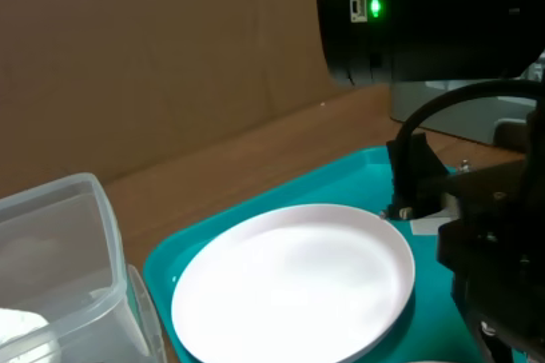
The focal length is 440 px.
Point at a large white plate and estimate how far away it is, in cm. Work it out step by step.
Position in the image: (295, 286)
Opposite edges: (174, 323), (413, 264)
Apparent size = sqrt((413 - 174)^2 + (323 - 264)^2) = 246 px
Real size: about 18.2 cm
Distance = focal length * real size / apparent size = 440 * 18.2 / 246 = 32.6 cm
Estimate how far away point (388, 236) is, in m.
0.362
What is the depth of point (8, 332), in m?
0.291
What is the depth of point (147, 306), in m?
0.345
